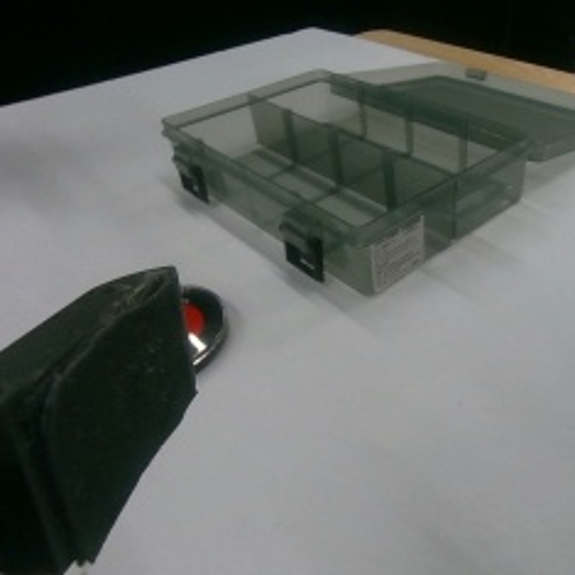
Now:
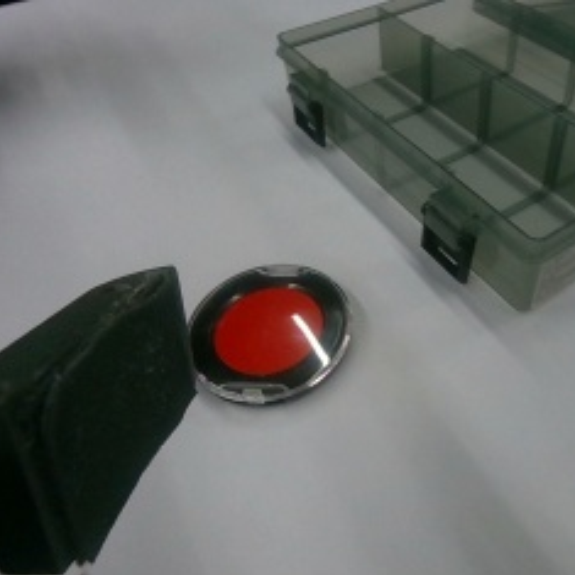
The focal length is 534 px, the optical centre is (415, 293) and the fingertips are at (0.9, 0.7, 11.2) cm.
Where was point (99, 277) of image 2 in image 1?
[4, 322]
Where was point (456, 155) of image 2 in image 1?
[319, 196]
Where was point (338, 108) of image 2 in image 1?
[216, 169]
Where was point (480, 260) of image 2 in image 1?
[332, 262]
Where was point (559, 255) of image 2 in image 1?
[383, 242]
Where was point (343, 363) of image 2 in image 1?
[221, 348]
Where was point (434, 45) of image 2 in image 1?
[292, 115]
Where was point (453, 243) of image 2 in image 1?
[304, 247]
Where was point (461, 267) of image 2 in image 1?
[316, 269]
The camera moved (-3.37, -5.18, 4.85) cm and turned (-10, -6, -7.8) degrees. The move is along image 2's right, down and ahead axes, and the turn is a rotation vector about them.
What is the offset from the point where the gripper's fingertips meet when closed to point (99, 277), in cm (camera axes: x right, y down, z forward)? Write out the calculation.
Same point in image 1: (4, 322)
Lens distortion: small
With the camera's turn undone = (4, 322) rotated by (10, 6, 7.8) degrees = (88, 180)
Disparity in y = 180 - 277 = -97 px
Pixels from centre = 180 - 293 = -113 px
Depth = (focal length * move down - pixels from centre * move ahead) / disparity = (534 * (-5.18) - (-113) * 4.85) / (-97) = (-2766.12 - (-548.05)) / (-97) = -2218.07 / (-97) = 22.9 cm
Right of the camera = (x - centre x) * depth / focal length = (99 - 415) * 22.9 / 534 = -13.6 cm
Down from the camera = (y - centre y) * depth / focal length = (277 - 293) * 22.9 / 534 = -0.7 cm
Offset = (right, down, depth) - fingertips = (-13.6, -0.7, 22.9) - (0.9, 0.7, 11.2) = (-14.5, -1.4, 11.7) cm
If I closed now, would that point be between the fingertips? no
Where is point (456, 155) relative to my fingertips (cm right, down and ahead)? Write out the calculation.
Same point in image 1: (319, 196)
Lens distortion: small
With the camera's turn undone = (319, 196) rotated by (10, 6, 7.8) degrees = (393, 89)
Disparity in y = 89 - 155 = -66 px
Pixels from centre = 89 - 293 = -204 px
Depth = (focal length * move down - pixels from centre * move ahead) / disparity = (534 * (-5.18) - (-204) * 4.85) / (-66) = (-2766.12 - (-989.4)) / (-66) = -1776.72 / (-66) = 26.9 cm
Right of the camera = (x - centre x) * depth / focal length = (456 - 415) * 26.9 / 534 = 2.1 cm
Down from the camera = (y - centre y) * depth / focal length = (155 - 293) * 26.9 / 534 = -7.0 cm
Offset = (right, down, depth) - fingertips = (2.1, -7.0, 26.9) - (0.9, 0.7, 11.2) = (1.2, -7.7, 15.7) cm
If I closed now, would that point be between the fingertips? no
